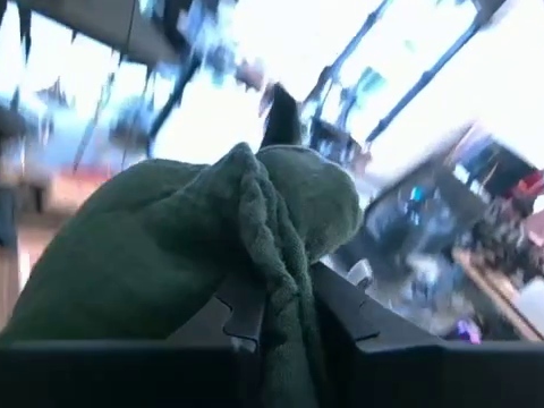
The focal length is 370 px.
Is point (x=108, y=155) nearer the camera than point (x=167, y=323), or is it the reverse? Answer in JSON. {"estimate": "point (x=167, y=323)"}
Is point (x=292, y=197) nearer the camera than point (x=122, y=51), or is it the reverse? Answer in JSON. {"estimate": "point (x=292, y=197)"}
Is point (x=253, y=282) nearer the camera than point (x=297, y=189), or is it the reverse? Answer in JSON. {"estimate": "point (x=253, y=282)"}
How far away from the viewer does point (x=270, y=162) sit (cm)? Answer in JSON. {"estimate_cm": 11.7}
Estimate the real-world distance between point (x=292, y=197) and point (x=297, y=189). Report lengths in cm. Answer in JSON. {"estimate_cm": 0.3}
